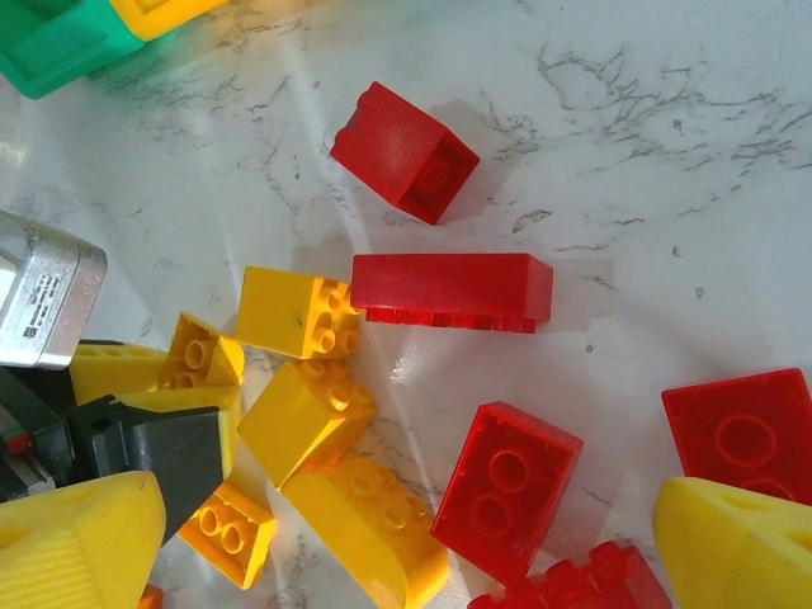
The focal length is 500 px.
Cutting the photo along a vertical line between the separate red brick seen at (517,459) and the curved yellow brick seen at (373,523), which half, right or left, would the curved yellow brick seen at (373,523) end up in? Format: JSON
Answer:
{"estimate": "left"}
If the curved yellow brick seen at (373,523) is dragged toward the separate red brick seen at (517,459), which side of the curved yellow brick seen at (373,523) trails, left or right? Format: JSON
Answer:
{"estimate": "left"}
